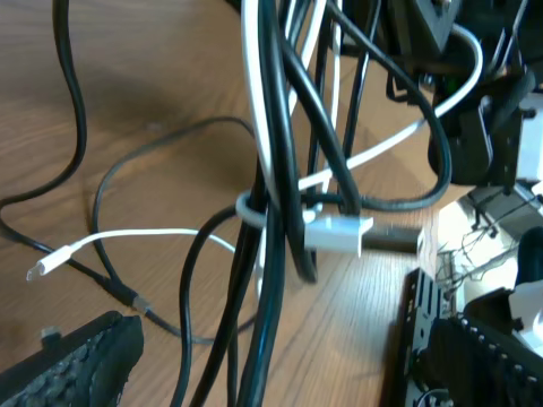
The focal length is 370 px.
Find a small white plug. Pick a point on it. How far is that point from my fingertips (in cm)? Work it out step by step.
Where the fingertips would meet: at (285, 334), depth: about 9.5 cm
Small white plug: at (53, 258), depth: about 28.8 cm
Forward = object depth - fingertip depth = 28.8 - 9.5 = 19.3 cm
Right of the fingertips: about -18.5 cm
Down from the fingertips: about 0.9 cm
Straight-line distance = sqrt(forward^2 + right^2 + down^2) = sqrt(19.3^2 + (-18.5)^2 + 0.9^2) = 26.7 cm
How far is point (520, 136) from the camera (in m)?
0.264
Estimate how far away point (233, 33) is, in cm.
75.1
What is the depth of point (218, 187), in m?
0.461
